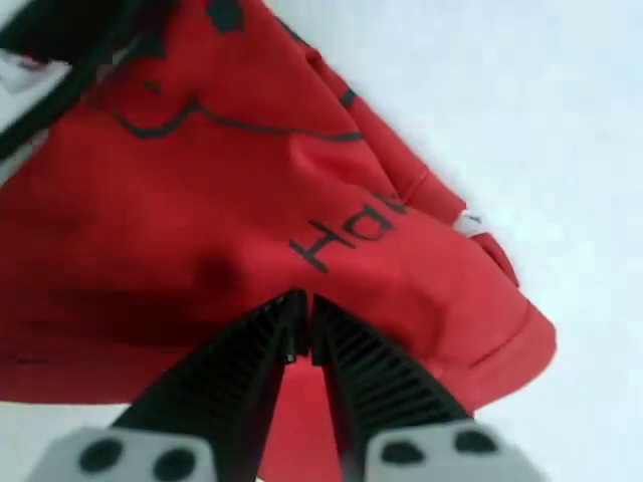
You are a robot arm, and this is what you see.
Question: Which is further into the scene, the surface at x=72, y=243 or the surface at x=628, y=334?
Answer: the surface at x=628, y=334

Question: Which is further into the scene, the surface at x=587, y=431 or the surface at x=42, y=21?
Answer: the surface at x=587, y=431

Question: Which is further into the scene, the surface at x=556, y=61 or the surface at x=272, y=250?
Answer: the surface at x=556, y=61

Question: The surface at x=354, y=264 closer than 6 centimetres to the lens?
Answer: nope

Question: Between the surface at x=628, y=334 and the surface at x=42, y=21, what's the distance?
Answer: 25.8 centimetres

